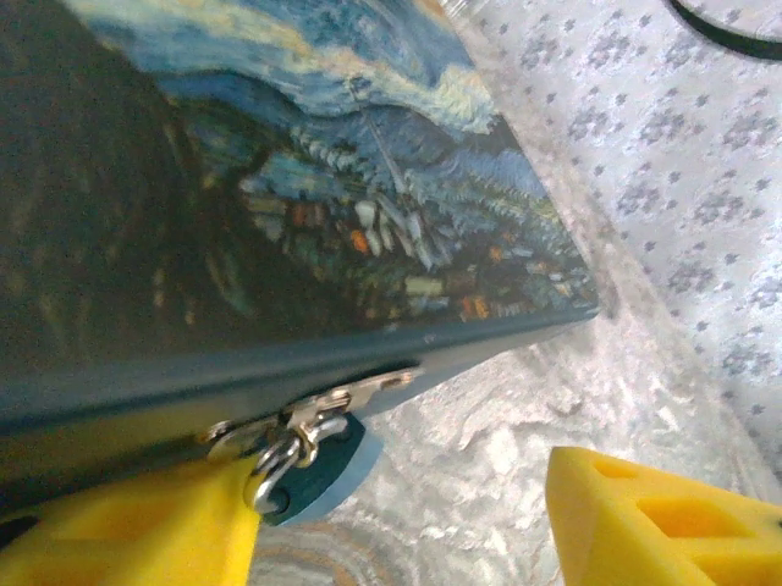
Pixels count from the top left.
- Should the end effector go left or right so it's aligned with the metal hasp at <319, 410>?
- left
